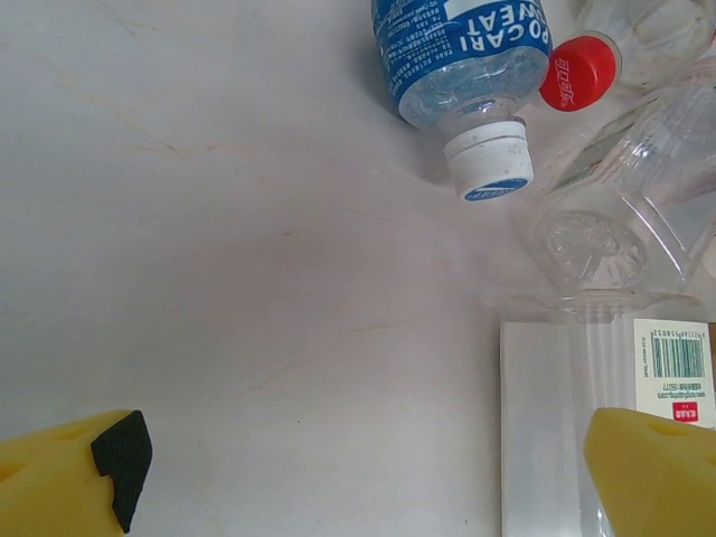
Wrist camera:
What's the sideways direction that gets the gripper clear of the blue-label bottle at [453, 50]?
left
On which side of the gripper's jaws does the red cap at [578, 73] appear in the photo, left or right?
right
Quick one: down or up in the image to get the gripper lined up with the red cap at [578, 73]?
up
